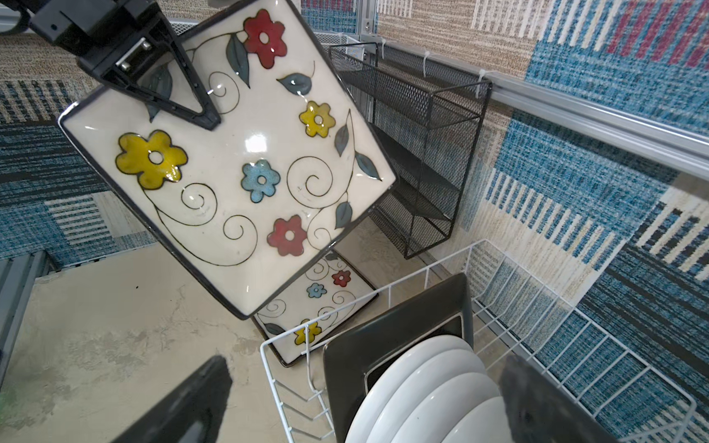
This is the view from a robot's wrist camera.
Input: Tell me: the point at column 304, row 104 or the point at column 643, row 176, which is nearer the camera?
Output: Comparing the point at column 304, row 104 with the point at column 643, row 176, the nearer to the camera is the point at column 304, row 104.
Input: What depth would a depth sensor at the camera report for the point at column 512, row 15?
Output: Looking through the camera, the point at column 512, row 15 is about 40.2 centimetres away.
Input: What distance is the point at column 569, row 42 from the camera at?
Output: The point at column 569, row 42 is at a depth of 35.1 centimetres.
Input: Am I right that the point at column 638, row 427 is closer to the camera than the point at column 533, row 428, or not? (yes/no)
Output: No.
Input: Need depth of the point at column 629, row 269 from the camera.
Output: Relative to the camera, the point at column 629, row 269 sits at a depth of 36.4 centimetres.
